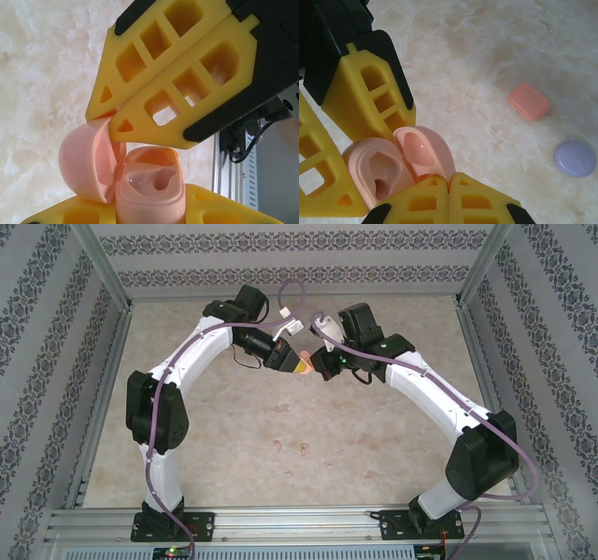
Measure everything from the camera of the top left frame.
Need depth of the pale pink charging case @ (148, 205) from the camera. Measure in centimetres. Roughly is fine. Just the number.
6
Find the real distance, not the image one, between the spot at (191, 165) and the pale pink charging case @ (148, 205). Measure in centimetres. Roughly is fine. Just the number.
36
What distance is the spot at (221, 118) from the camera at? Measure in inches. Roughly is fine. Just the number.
3
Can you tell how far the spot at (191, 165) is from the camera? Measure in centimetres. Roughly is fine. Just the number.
41
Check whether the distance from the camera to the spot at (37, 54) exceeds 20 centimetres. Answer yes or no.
Yes
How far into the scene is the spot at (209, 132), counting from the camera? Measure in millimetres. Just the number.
74
